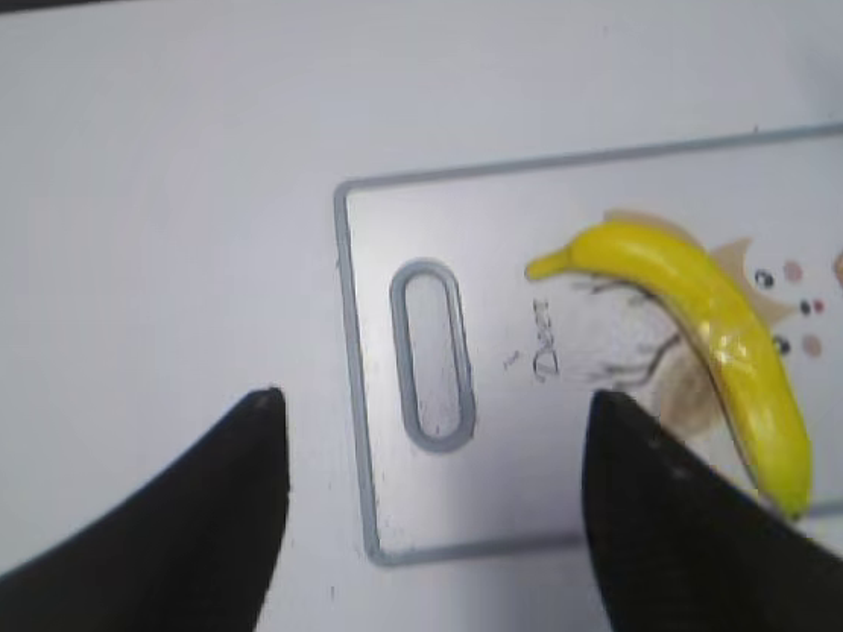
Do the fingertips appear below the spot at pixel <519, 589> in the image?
No.
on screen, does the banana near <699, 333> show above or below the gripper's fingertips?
In the image, the banana near <699, 333> is above the gripper's fingertips.
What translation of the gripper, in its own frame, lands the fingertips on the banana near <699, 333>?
The hand-frame displacement from the fingertips to the banana near <699, 333> is 5.6 inches to the right, 4.2 inches down and 10.0 inches forward.
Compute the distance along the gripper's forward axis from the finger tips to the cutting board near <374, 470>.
About 9.8 inches, forward only.
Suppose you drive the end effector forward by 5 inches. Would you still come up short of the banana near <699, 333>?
Yes.
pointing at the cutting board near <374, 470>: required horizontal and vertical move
Shift it 1.2 inches to the left and 7.5 inches down.
